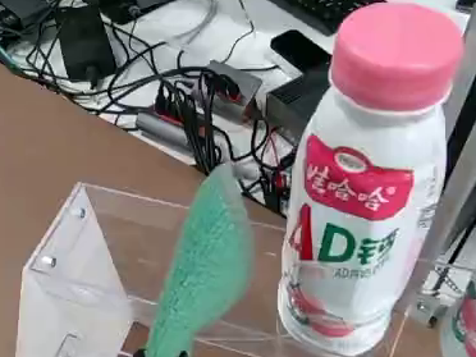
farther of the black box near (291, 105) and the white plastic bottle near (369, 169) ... The black box.
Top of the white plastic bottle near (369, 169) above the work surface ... 386 mm.
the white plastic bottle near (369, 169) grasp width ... 57 mm.
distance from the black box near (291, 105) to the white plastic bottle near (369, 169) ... 483 mm.
